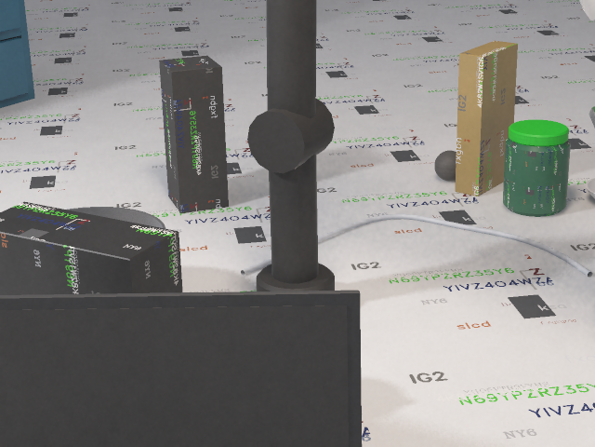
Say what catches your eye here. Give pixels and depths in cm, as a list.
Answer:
- box (484,115): 145.5 cm

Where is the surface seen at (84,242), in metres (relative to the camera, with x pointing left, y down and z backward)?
(0.156, 0.014, -0.806)

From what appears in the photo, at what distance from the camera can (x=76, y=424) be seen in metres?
0.755

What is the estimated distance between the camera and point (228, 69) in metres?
2.219

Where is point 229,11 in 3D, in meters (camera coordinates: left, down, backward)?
(0.174, -0.540, -2.815)

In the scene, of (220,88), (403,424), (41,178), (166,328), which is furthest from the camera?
(41,178)

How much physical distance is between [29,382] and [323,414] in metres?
0.202

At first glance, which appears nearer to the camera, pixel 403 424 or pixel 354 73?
pixel 403 424

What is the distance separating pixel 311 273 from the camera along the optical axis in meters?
1.158

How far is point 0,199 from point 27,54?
1.835 ft

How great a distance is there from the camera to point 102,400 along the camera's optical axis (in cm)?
75.2

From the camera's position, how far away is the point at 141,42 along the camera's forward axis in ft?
8.150

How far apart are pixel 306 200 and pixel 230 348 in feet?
1.302

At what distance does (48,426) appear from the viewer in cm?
75.5

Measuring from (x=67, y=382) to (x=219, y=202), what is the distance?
73.0cm

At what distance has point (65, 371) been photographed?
751 millimetres

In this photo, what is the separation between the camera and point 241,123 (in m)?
1.850

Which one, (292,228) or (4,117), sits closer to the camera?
(292,228)
